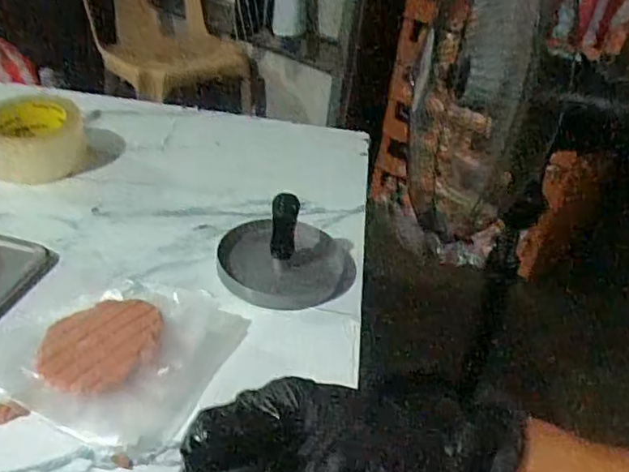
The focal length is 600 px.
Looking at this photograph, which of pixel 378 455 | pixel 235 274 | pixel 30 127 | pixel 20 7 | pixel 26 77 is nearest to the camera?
pixel 378 455

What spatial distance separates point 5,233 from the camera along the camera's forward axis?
1.664ft

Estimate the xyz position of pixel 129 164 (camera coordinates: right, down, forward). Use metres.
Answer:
(-0.194, -0.075, 0.620)

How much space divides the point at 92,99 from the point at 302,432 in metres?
0.629

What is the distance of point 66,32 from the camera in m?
1.442

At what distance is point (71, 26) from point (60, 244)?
1089mm

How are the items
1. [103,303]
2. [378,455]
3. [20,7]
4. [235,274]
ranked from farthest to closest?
[20,7] → [235,274] → [103,303] → [378,455]

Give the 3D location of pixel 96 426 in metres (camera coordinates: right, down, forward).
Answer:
(-0.131, 0.114, 0.355)

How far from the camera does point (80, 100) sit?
738 millimetres

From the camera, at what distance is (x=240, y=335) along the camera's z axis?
45.4 centimetres

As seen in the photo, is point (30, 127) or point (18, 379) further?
point (30, 127)

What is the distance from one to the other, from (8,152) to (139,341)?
307 millimetres

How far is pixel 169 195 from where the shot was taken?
58.4 centimetres

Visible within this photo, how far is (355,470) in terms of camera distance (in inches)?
9.67

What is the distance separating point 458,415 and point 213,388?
0.626ft

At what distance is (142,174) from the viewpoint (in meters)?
0.599

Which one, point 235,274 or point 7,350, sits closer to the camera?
point 7,350

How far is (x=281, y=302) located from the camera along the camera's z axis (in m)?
0.489

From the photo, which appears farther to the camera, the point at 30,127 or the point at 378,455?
the point at 30,127

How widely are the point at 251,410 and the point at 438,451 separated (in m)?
0.084

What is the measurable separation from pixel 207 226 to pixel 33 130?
0.728ft

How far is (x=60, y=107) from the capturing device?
2.087 ft

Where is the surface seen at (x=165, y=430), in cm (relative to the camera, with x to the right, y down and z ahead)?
(-9.3, 12.1, 37.1)
